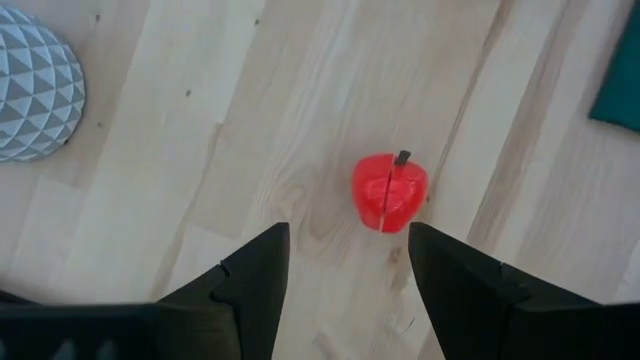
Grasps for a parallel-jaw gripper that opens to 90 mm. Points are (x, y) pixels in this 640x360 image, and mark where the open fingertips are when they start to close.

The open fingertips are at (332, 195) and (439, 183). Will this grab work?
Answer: Yes

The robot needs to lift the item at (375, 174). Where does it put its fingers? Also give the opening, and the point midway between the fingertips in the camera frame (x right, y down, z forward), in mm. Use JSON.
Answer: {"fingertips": [[364, 238], [407, 139]], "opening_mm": 86, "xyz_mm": [51, 5, 260]}

